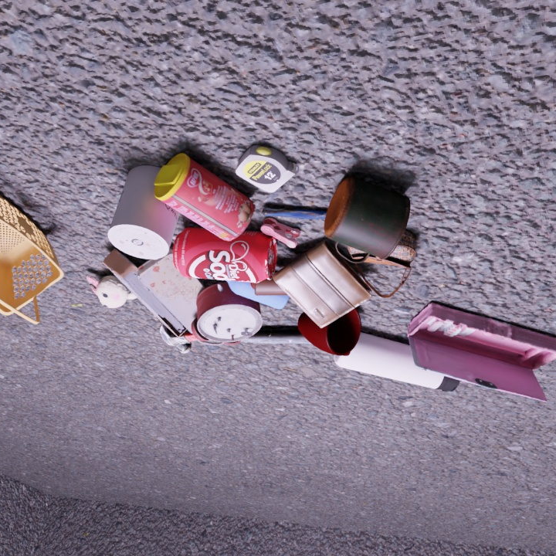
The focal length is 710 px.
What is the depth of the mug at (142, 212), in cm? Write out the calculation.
Edge pixels: (160, 167), (129, 255)
True span ≈ 12.8 cm
Span in pixels = √((160 − 129)² + (255 − 167)²) = 93 px
Distance = focal length × true span ÷ span in pixels = 710 × 12.8 ÷ 93 = 97.7 cm
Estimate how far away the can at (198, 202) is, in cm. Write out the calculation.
Edge pixels: (160, 169), (247, 227)
True span ≈ 13.6 cm
Span in pixels = √((247 − 160)² + (227 − 169)²) = 105 px
Distance = focal length × true span ÷ span in pixels = 710 × 13.6 ÷ 105 = 92.0 cm
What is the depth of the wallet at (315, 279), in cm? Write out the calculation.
Edge pixels: (298, 257), (343, 315)
True span ≈ 10.9 cm
Span in pixels = √((343 − 298)² + (315 − 257)²) = 73 px
Distance = focal length × true span ÷ span in pixels = 710 × 10.9 ÷ 73 = 106.0 cm
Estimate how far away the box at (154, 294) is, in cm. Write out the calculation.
Edge pixels: (109, 254), (191, 330)
True span ≈ 19.2 cm
Span in pixels = √((191 − 109)² + (330 − 254)²) = 112 px
Distance = focal length × true span ÷ span in pixels = 710 × 19.2 ÷ 112 = 121.7 cm
